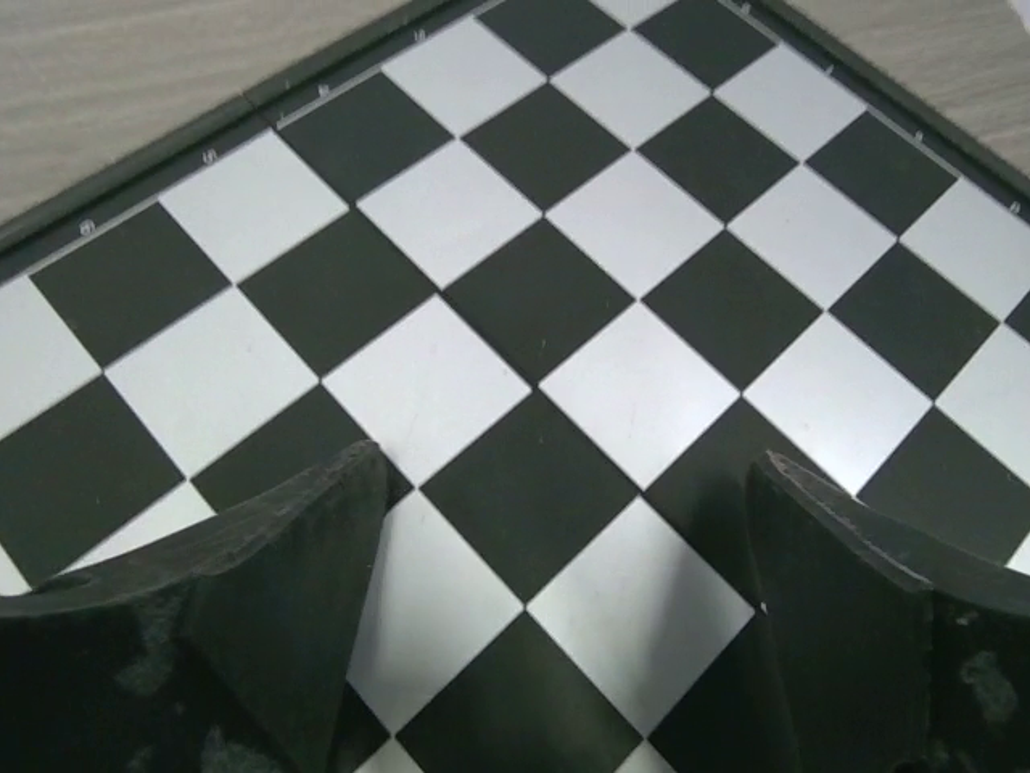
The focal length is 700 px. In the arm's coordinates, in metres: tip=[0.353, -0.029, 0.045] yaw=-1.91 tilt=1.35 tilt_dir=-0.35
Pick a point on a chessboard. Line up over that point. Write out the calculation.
Chessboard: at (583, 290)
Where the gripper would land: (560, 482)
Error right in the image: about 0.004 m
Error up in the image: about 0.051 m
Image right, in the arm's axes = (cos(yaw), sin(yaw)) = (cos(-1.91), sin(-1.91)) = (-0.333, -0.943)
Image up, in the arm's axes = (-sin(yaw), cos(yaw)) = (0.943, -0.333)
Move = error right * image right + error up * image up = 0.004 * (-0.333, -0.943) + 0.051 * (0.943, -0.333) = (0.047, -0.021) m
Goal = tip + move = (0.353, -0.029) + (0.047, -0.021) = (0.400, -0.050) m
Distance to move = sqrt(0.047^2 + (-0.021)^2) = 0.051 m
Lined up to begin with (within 0.02 m)? 0.051 >= 0.02, so no
